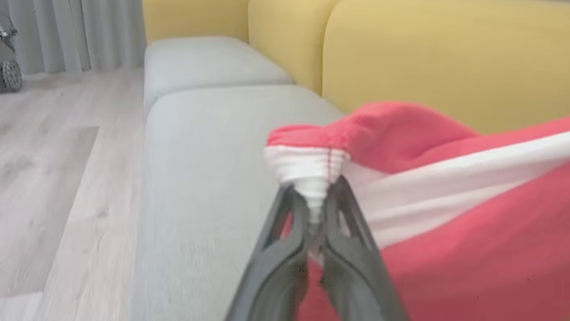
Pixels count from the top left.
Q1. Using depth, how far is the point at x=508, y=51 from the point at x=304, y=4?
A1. About 1.05 m.

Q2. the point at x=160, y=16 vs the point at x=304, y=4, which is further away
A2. The point at x=160, y=16.

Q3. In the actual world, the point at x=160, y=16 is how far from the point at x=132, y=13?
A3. About 0.87 m.

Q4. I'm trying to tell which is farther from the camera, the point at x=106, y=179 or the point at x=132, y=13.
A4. The point at x=132, y=13.

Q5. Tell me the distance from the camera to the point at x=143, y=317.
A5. About 0.52 m.

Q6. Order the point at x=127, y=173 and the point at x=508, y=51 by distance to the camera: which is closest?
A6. The point at x=508, y=51.

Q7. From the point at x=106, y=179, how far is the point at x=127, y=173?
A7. About 0.08 m.

